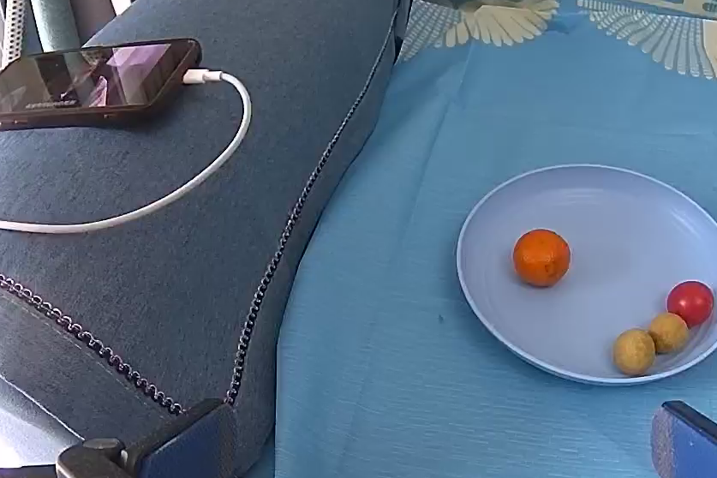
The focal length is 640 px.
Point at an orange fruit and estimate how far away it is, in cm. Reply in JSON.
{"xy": [541, 259], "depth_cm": 41.7}
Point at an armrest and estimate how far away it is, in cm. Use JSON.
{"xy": [170, 218], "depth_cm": 31.2}
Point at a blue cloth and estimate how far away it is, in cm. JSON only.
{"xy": [552, 451], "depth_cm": 35.3}
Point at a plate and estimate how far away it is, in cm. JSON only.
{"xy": [492, 297], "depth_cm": 42.0}
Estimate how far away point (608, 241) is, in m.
0.457
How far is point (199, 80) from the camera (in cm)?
33.6
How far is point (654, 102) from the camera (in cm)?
58.6
